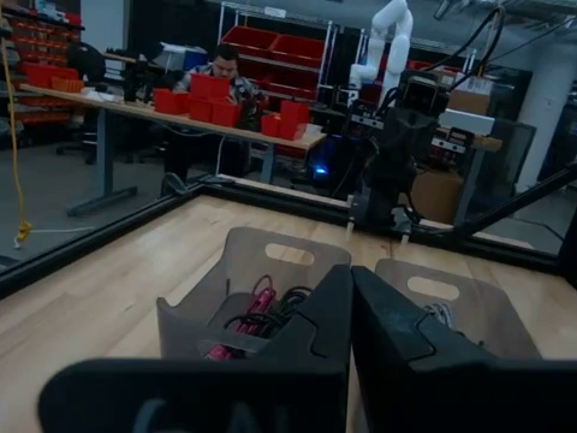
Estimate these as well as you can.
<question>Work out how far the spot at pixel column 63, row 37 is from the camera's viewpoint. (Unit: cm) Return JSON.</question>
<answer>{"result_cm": 399.1}</answer>
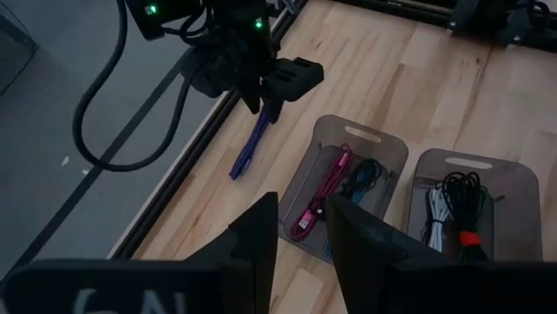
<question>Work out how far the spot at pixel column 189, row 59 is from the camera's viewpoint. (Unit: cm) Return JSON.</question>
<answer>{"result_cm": 28.8}</answer>
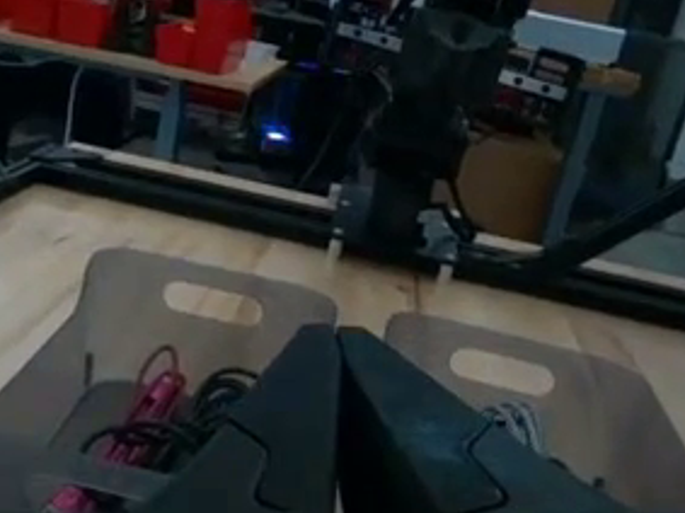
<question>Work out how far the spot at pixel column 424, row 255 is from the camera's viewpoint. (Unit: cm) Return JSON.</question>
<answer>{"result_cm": 77.2}</answer>
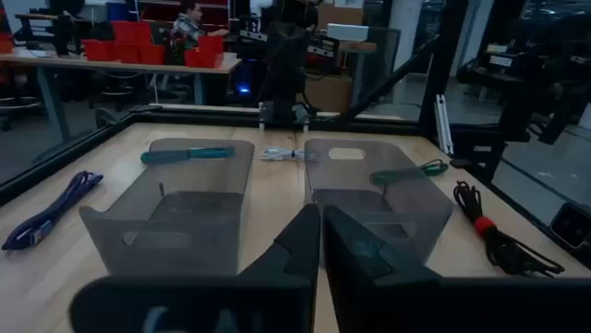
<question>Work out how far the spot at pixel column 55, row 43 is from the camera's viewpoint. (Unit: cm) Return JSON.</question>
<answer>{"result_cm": 229.8}</answer>
